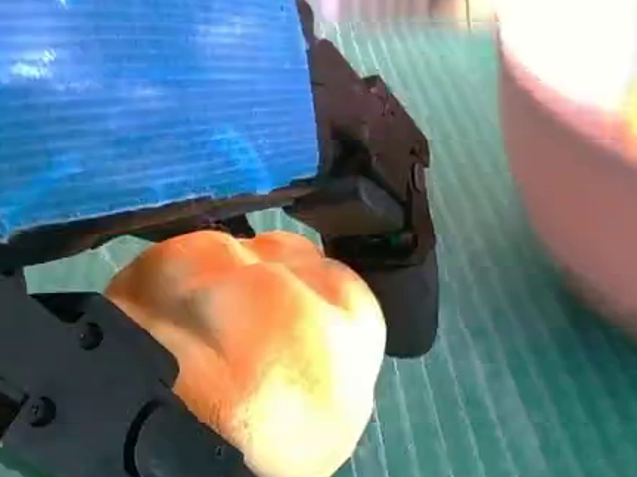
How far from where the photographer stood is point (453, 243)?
24.6 centimetres

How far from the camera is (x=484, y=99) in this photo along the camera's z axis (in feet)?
1.116

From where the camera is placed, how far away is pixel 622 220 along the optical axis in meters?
0.161

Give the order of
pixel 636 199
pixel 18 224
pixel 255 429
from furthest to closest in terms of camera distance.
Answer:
pixel 636 199
pixel 255 429
pixel 18 224

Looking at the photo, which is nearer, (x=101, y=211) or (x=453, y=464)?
(x=101, y=211)

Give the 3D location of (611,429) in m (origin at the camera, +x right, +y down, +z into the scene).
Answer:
(0.092, 0.060, 0.178)

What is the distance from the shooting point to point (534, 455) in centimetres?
17.2

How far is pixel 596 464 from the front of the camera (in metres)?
0.169

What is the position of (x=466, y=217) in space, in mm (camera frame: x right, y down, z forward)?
(66, -9, 259)

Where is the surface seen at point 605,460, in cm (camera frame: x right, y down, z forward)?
(8.7, 6.7, 17.0)

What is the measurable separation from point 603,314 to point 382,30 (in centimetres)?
27.3

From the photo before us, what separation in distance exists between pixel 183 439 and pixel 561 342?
0.159 m

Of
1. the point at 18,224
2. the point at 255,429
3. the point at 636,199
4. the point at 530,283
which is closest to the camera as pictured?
the point at 18,224

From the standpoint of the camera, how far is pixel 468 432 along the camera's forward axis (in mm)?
178

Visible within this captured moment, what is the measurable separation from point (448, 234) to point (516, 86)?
0.262 feet

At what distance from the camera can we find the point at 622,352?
0.660 ft

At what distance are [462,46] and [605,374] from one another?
0.264 meters

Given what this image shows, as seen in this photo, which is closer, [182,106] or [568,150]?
[182,106]

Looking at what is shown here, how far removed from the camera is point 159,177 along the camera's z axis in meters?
0.066

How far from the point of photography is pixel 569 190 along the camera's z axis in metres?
0.174

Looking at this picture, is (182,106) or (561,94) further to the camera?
(561,94)

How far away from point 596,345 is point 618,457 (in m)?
0.044

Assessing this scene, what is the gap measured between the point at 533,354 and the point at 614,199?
0.219 feet
